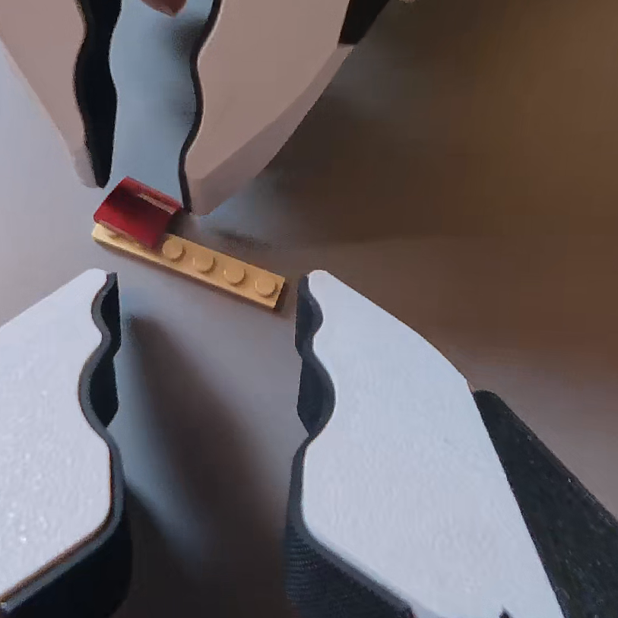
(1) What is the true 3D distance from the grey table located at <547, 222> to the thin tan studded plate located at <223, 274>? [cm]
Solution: Around 8.6cm, point to point.
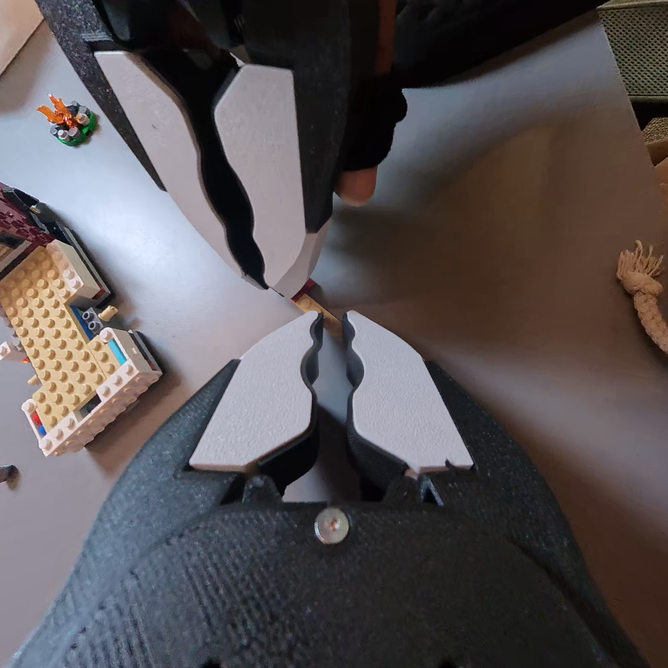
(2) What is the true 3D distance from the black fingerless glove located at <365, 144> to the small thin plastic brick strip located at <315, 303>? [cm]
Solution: Around 8.0cm, point to point.
